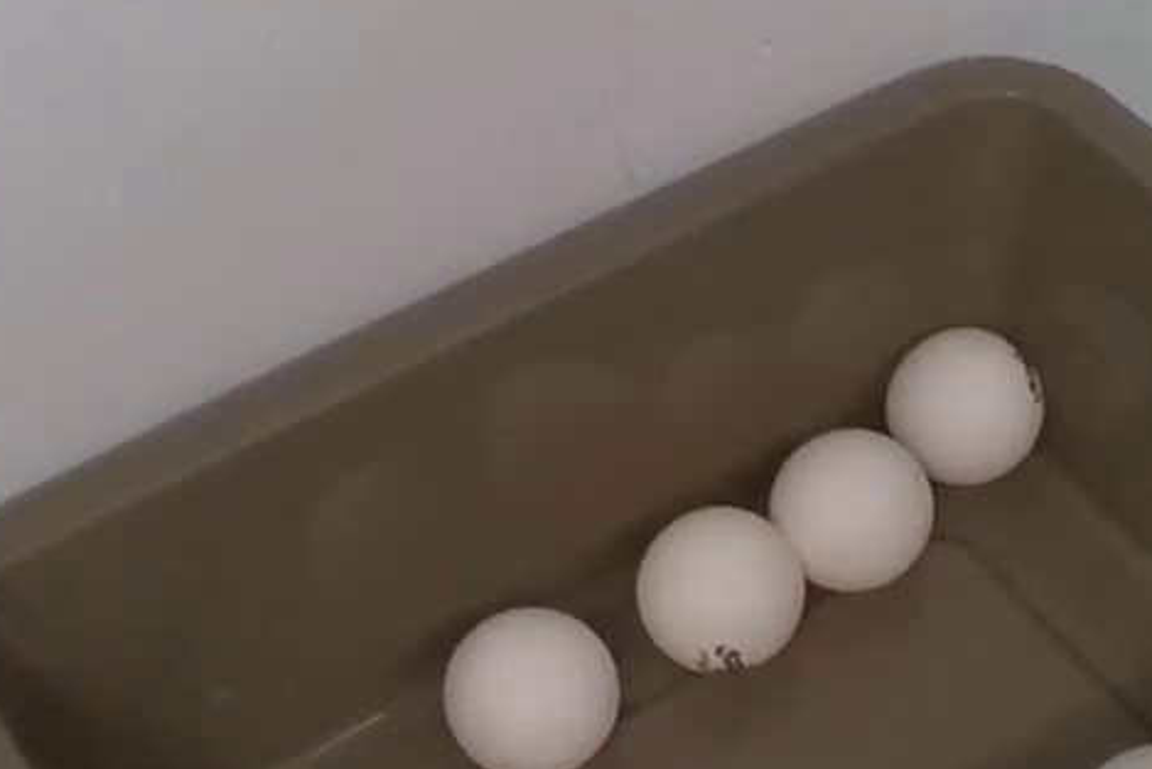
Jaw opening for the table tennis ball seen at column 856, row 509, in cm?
3.8 centimeters
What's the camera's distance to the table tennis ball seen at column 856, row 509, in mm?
536 millimeters
